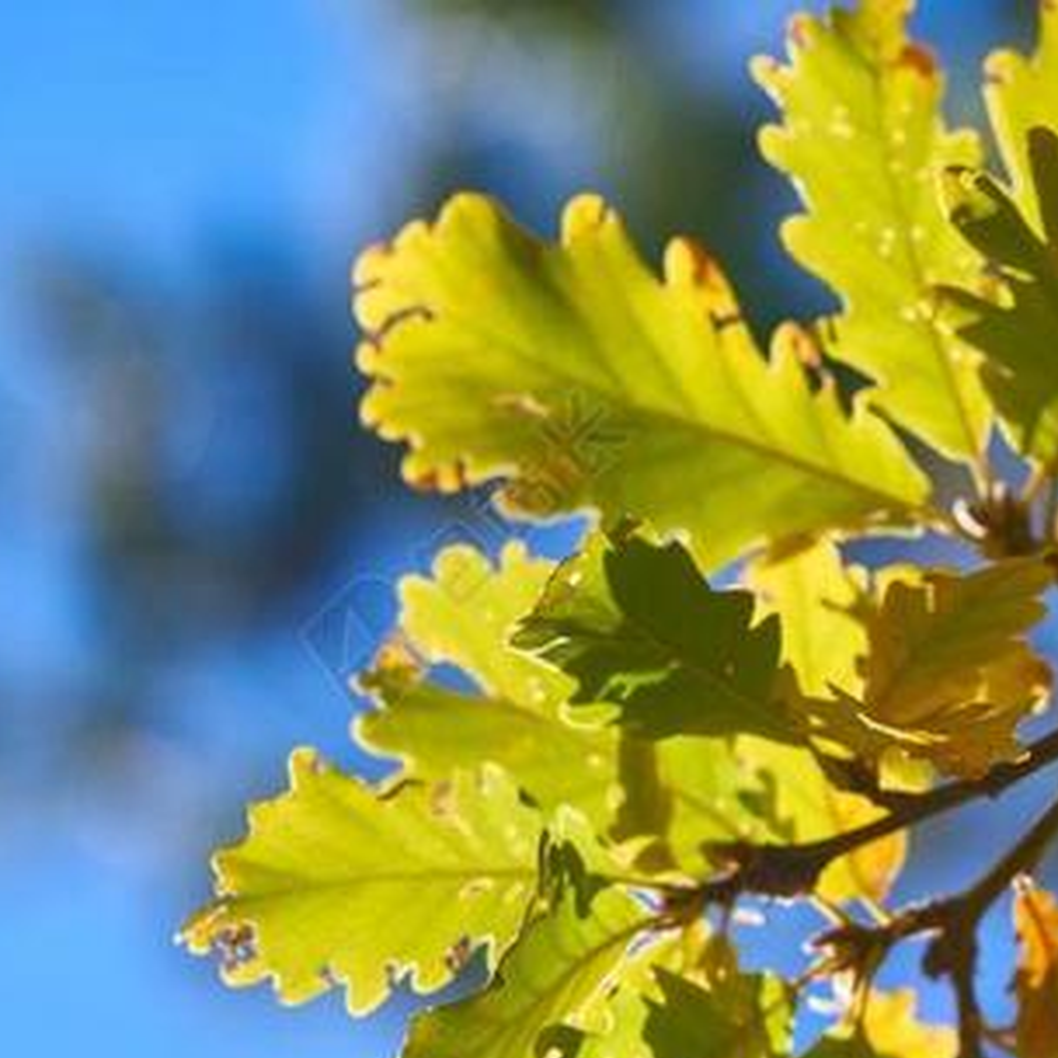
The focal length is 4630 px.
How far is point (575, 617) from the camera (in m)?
0.549
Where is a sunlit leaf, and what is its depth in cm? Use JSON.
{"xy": [610, 384], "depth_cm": 62.3}
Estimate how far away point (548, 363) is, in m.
0.622
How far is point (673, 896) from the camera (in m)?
0.595
